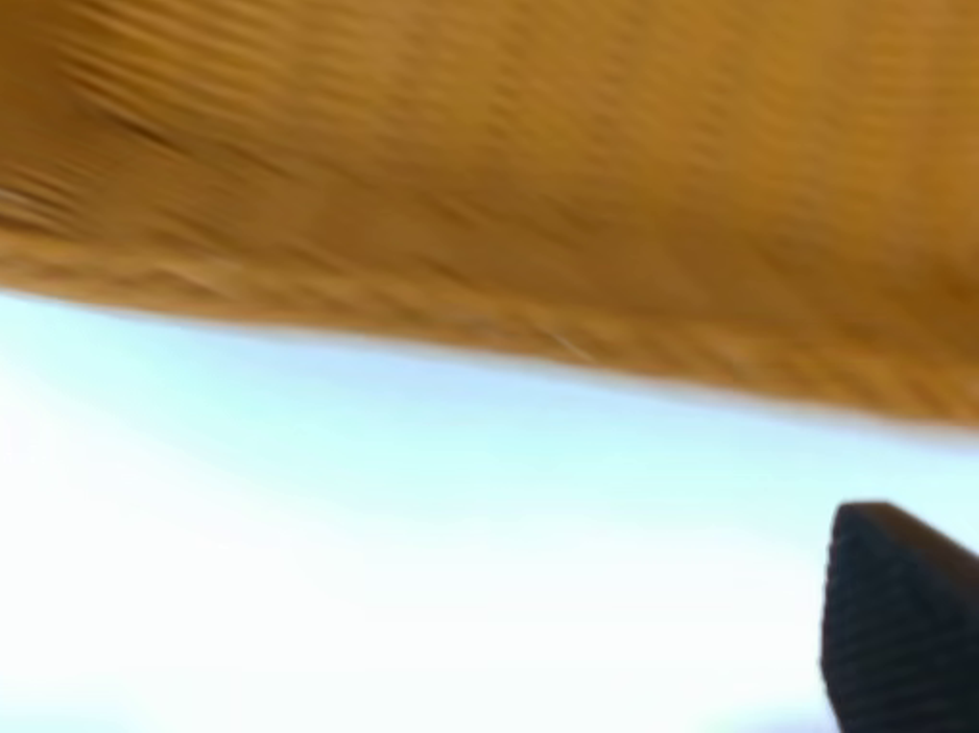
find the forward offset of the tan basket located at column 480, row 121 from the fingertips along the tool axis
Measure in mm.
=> 172 millimetres.
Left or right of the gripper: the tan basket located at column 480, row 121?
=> Right.
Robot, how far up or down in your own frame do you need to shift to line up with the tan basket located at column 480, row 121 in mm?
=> Up 3 millimetres.
